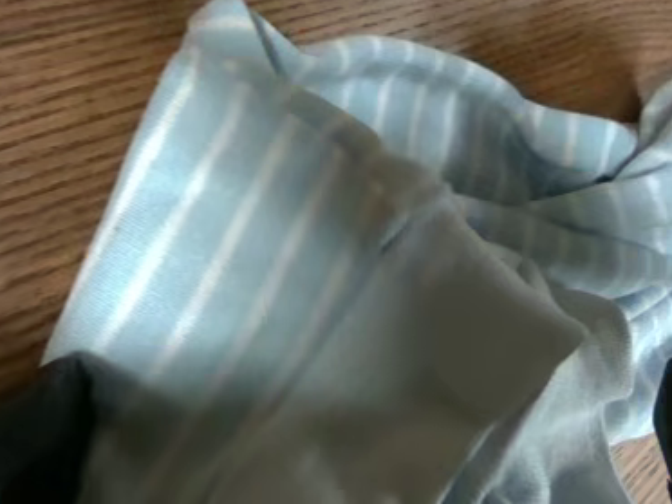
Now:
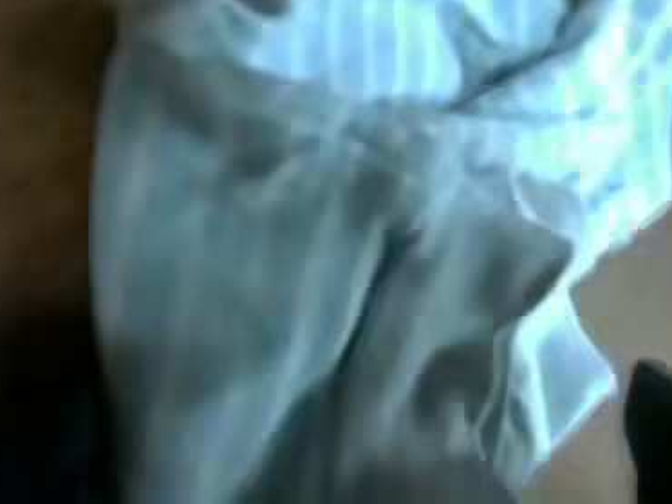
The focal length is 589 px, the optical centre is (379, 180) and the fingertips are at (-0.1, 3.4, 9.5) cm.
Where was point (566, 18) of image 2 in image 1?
[631, 156]
